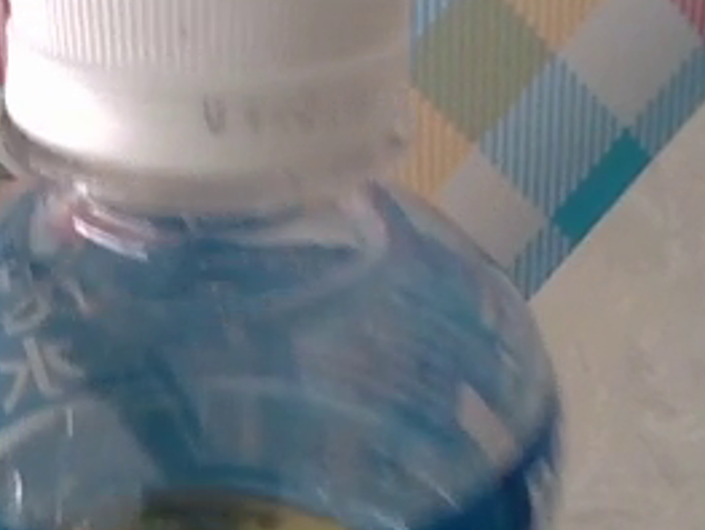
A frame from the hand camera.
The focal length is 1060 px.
Q1. Does the gap between the lens and the spot at pixel (416, 445) exceed 37 mm? True or false?
A1. true

Q2. Estimate how far from the lens the spot at pixel (473, 6) is. Roughly is fine. Reply in plain English.
A2. From the look of it, the spot at pixel (473, 6) is 716 mm from the camera.

Q3. Work out how far the spot at pixel (502, 135) is from the spot at pixel (339, 25). Roughly is fine. Reply in plain English.
A3. Straight-line distance, the spot at pixel (502, 135) to the spot at pixel (339, 25): 696 mm.

Q4. So how far away from us is the spot at pixel (339, 25) in this picture? Roughly is fine. Reply in plain English.
A4. Looking through the camera, the spot at pixel (339, 25) is about 72 mm away.

Q5. Depth estimate for the spot at pixel (591, 274), please. Roughly is fine. Reply in plain English.
A5. Relative to the camera, the spot at pixel (591, 274) sits at a depth of 700 mm.

